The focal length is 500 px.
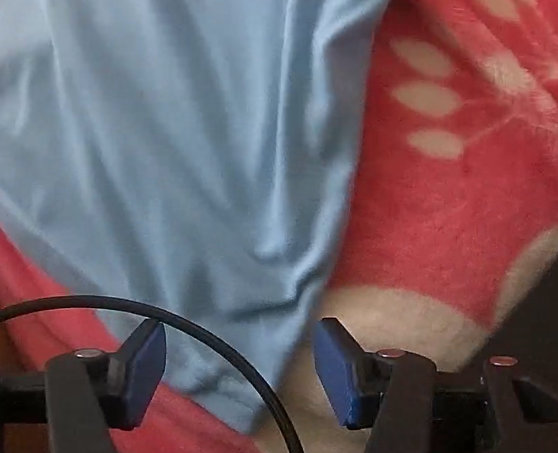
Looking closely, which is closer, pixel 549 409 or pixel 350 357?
pixel 549 409

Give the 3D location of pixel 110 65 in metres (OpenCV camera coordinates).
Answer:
(-0.057, -0.055, 0.162)

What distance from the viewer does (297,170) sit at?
15.1 centimetres

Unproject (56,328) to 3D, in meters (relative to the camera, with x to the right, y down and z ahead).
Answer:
(-0.091, 0.043, 0.195)

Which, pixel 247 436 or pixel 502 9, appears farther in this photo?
pixel 247 436

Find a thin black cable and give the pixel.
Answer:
[84, 302]

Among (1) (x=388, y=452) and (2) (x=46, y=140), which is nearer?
(1) (x=388, y=452)

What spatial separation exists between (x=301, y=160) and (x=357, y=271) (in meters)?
0.039

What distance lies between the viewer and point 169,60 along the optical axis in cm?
15.5

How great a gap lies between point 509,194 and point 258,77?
0.278 feet

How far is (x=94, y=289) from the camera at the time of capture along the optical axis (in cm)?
17.9

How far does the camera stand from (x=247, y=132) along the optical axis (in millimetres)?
153

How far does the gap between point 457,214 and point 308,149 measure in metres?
0.050

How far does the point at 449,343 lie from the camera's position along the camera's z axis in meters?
0.159

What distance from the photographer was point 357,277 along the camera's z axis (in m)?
0.161

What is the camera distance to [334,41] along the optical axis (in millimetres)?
140

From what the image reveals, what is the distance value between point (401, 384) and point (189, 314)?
0.332 ft

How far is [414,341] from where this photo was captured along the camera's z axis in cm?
16.0
